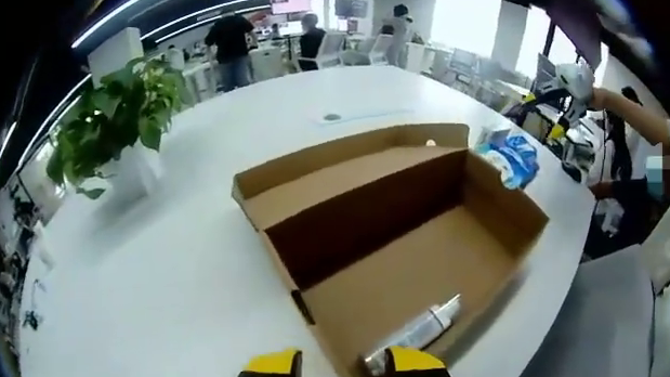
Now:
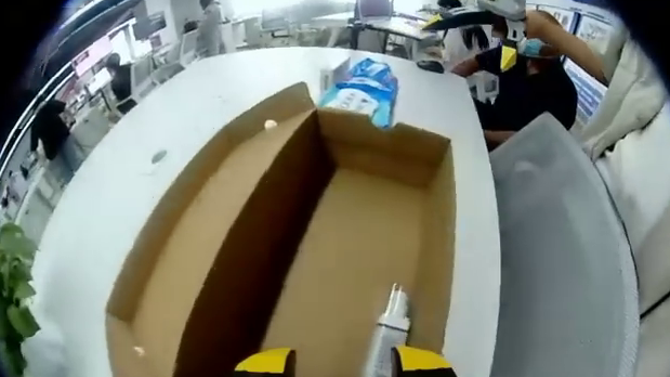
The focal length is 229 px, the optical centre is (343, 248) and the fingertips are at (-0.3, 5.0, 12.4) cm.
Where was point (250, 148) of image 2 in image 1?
[409, 151]
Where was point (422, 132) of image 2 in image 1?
[532, 203]
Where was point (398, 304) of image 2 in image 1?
[451, 308]
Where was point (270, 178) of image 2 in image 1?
[409, 173]
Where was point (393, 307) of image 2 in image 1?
[447, 306]
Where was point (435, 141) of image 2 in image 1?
[537, 215]
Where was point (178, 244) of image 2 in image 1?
[318, 176]
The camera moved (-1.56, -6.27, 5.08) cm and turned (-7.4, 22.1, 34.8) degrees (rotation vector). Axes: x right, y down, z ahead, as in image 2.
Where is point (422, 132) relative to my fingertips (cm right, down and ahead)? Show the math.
Same point in image 1: (532, 203)
Lens distortion: too large to triangulate
Estimated depth ~ 20.8 cm
Right of the camera ~ 8.3 cm
Down from the camera ~ -12.1 cm
Offset = (right, down, depth) - fingertips = (8.3, -12.1, 20.8) - (-0.3, 5.0, 12.4) = (8.6, -17.1, 8.4) cm
Between the fingers? no
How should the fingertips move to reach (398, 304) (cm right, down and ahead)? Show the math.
Same point in image 1: (451, 308)
Lens distortion: significant, but it mostly cancels in the depth
Without the rotation = (451, 308) rotated by (7.4, -22.1, -34.8) degrees = (364, 235)
Disparity in y = 235 - 304 = -69 px
Pixels from centre = 235 - 248 = -13 px
Depth = (focal length * move down - pixels from centre * move ahead) / disparity = (229 * (-6.27) - (-13) * 5.08) / (-69) = (-1435.83 - (-66.04)) / (-69) = -1369.79 / (-69) = 19.9 cm
Right of the camera ~ 5.0 cm
Down from the camera ~ 5.2 cm
Offset = (right, down, depth) - fingertips = (5.0, 5.2, 19.9) - (-0.3, 5.0, 12.4) = (5.3, 0.2, 7.5) cm
Between the fingers? no
